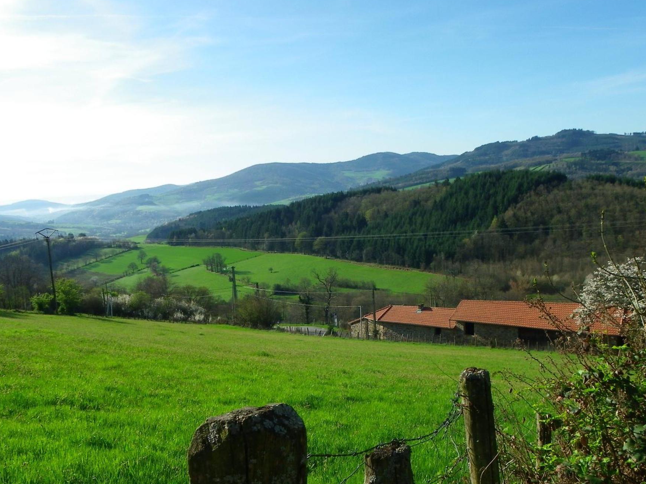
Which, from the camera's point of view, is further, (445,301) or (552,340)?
(445,301)

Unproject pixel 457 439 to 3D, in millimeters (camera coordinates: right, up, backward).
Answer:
(1945, -2860, -6707)

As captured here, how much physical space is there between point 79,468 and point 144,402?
3.41m

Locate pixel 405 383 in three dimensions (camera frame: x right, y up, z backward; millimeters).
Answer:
(2258, -3883, -12829)

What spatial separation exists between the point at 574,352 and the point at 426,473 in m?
2.40

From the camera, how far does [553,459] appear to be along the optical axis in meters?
2.70

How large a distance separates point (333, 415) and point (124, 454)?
137 inches

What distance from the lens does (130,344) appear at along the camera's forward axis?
61.7 feet

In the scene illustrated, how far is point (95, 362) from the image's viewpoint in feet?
39.5

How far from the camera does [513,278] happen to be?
2884 inches

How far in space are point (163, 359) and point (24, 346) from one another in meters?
4.18

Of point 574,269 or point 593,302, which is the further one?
point 574,269

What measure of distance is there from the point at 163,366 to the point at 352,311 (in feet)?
196

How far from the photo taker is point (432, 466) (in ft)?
17.0

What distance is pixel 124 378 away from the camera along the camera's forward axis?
32.7 feet

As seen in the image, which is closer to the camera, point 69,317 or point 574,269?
point 69,317

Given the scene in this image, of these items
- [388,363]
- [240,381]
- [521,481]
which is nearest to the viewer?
[521,481]

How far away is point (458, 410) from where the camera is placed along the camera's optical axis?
3291 millimetres

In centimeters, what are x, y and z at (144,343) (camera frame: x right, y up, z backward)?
(-774, -446, -2082)

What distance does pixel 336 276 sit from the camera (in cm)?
7895

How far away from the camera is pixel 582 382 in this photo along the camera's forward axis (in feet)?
9.72

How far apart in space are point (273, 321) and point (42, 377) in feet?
182

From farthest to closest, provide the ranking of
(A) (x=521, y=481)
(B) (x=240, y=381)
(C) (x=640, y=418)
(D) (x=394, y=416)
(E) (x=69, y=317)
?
(E) (x=69, y=317)
(B) (x=240, y=381)
(D) (x=394, y=416)
(A) (x=521, y=481)
(C) (x=640, y=418)
